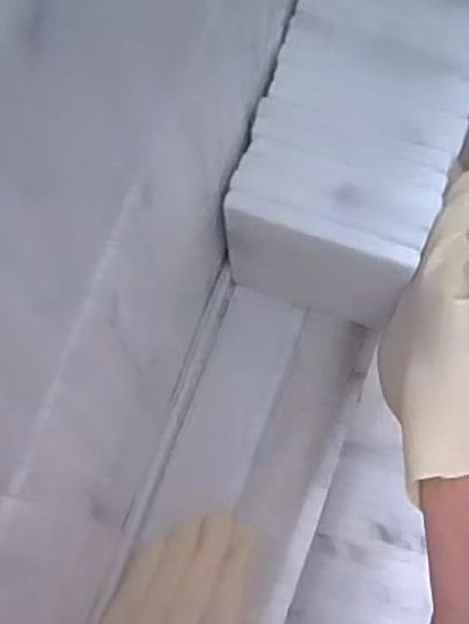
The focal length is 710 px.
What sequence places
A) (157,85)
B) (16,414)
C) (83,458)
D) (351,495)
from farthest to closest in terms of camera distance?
1. (351,495)
2. (83,458)
3. (157,85)
4. (16,414)

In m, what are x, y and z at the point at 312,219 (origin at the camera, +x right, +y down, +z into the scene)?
(0.039, -0.046, 0.357)

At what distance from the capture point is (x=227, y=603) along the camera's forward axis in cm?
39.0

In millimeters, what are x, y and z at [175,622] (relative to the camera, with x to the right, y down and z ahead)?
(-32, 170, 389)

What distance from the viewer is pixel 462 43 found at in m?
0.359

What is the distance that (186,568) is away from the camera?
15.89 inches

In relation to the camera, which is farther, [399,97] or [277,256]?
[277,256]

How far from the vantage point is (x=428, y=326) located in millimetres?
337

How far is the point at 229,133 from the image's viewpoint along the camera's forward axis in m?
0.342

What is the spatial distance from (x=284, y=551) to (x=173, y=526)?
2.65 inches

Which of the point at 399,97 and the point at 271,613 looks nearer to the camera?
the point at 399,97

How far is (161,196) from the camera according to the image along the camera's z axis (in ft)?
0.924

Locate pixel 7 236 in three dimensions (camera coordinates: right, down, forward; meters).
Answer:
(-0.055, -0.018, 0.180)

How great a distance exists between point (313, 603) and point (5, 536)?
310 mm

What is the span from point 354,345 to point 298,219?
0.109 meters

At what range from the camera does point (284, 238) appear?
437 mm

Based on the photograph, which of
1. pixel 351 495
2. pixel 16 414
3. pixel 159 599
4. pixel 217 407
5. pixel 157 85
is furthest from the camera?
pixel 351 495

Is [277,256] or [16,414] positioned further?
[277,256]

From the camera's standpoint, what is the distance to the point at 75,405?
10.36 inches

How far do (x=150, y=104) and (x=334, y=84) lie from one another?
0.156m

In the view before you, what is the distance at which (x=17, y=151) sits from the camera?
0.171m

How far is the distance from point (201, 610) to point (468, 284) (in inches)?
8.94

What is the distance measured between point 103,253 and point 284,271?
20.9cm
